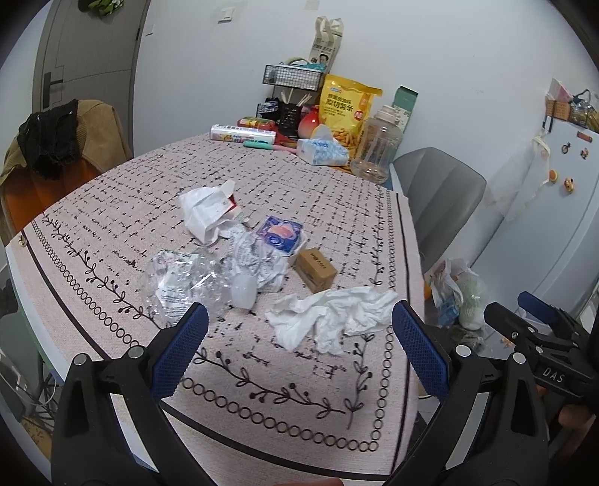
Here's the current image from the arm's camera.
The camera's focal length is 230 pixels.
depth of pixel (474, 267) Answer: 1068mm
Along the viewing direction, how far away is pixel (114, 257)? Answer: 225mm
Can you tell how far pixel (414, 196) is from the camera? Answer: 896mm
